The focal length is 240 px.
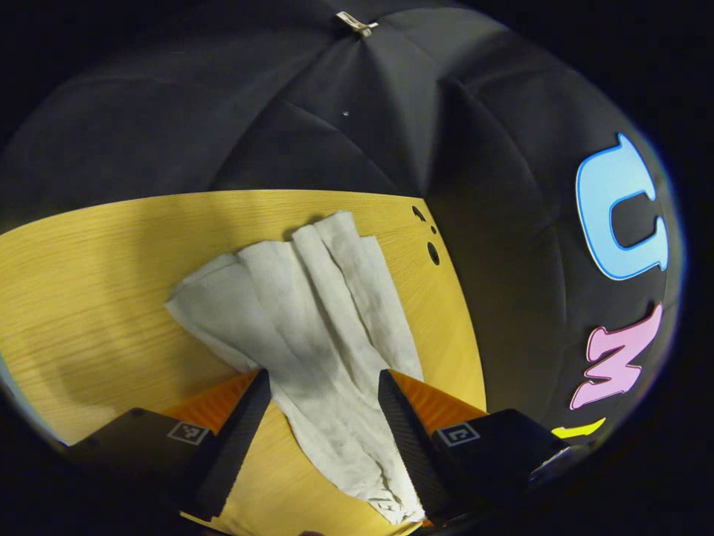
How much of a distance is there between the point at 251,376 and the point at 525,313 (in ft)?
2.021

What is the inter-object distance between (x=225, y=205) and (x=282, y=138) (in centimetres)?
39.1

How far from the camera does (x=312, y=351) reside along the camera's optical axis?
0.165 m

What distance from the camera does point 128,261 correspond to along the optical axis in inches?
3.40

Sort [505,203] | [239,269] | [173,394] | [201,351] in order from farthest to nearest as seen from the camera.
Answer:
1. [505,203]
2. [239,269]
3. [201,351]
4. [173,394]

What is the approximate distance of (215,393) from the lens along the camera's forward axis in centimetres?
8.6

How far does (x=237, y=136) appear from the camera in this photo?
0.355 metres

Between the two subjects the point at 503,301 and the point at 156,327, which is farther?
the point at 503,301

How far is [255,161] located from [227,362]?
46.1 cm

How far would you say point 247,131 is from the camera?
14.17 inches

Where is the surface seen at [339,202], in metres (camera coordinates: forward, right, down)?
(0.273, -0.019, -0.089)

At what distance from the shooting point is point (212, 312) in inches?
4.68

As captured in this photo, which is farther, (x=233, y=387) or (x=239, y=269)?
(x=239, y=269)

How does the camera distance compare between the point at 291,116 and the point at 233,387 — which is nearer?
the point at 233,387

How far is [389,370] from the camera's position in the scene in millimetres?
135

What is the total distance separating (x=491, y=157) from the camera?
0.424m

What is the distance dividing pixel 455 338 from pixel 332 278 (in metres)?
0.389

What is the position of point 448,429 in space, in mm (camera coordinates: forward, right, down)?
(63, 36, 65)

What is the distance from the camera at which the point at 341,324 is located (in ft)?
0.632

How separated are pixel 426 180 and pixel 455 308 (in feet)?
1.265

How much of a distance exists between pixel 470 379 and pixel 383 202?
0.520 metres

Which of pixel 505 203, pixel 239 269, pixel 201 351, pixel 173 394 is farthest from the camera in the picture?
pixel 505 203

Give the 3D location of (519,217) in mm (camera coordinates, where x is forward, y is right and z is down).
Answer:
(433, 369, -127)
